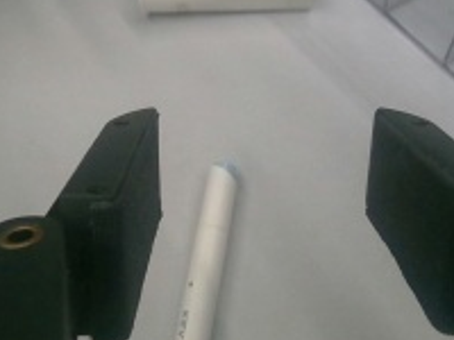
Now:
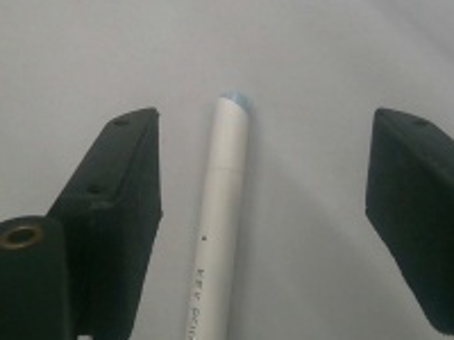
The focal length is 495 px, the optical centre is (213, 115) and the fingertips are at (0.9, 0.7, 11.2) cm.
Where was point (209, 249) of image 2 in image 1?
[194, 293]
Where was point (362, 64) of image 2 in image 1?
[335, 143]
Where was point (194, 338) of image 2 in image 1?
out of view
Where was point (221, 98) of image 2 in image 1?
[214, 166]
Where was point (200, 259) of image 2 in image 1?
[186, 302]
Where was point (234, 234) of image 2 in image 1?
[218, 284]
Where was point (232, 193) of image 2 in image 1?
[218, 249]
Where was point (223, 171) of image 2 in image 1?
[212, 228]
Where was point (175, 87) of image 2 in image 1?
[175, 155]
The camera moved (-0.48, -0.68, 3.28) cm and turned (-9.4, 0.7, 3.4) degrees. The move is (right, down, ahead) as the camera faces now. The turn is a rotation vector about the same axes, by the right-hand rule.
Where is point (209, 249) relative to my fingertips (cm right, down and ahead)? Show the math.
Same point in image 1: (194, 293)
Lens distortion: small
Corrected for the turn = (194, 293) rotated by (9.4, -0.7, -3.4) degrees = (197, 207)
Shift in y = 207 − 249 = -42 px
Pixels from centre = 207 − 115 = 92 px
Depth = (focal length × move down − pixels from centre × move ahead) ÷ shift = (495 × (-0.68) − 92 × 3.28) ÷ (-42) = (-336.6 − 301.76) ÷ (-42) = -638.36 ÷ (-42) = 15.2 cm
Right of the camera = (x − centre x) × depth ÷ focal length = (209 − 213) × 15.2 ÷ 495 = -0.1 cm
Down from the camera = (y − centre y) × depth ÷ focal length = (249 − 115) × 15.2 ÷ 495 = 4.1 cm
From the fingertips = (right, down, depth) − fingertips = (-0.1, 4.1, 15.2) − (0.9, 0.7, 11.2) = (-1.0, 3.4, 4.0) cm
If I closed now, would that point be between the fingertips? no
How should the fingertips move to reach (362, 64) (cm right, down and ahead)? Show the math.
Same point in image 1: (335, 143)
Lens distortion: small
Corrected for the turn = (335, 143) rotated by (9.4, -0.7, -3.4) degrees = (328, 54)
Shift in x = 328 − 362 = -34 px
Pixels from centre = 328 − 213 = 115 px
Depth = (focal length × move right − pixels from centre × move ahead) ÷ shift = (495 × (-0.48) − 115 × 3.28) ÷ (-34) = (-237.6 − 377.2) ÷ (-34) = -614.8 ÷ (-34) = 18.1 cm
Right of the camera = (x − centre x) × depth ÷ focal length = (362 − 213) × 18.1 ÷ 495 = 5.4 cm
Down from the camera = (y − centre y) × depth ÷ focal length = (64 − 115) × 18.1 ÷ 495 = -1.9 cm
From the fingertips = (right, down, depth) − fingertips = (5.4, -1.9, 18.1) − (0.9, 0.7, 11.2) = (4.5, -2.6, 6.9) cm
If I closed now, would that point be between the fingertips? no
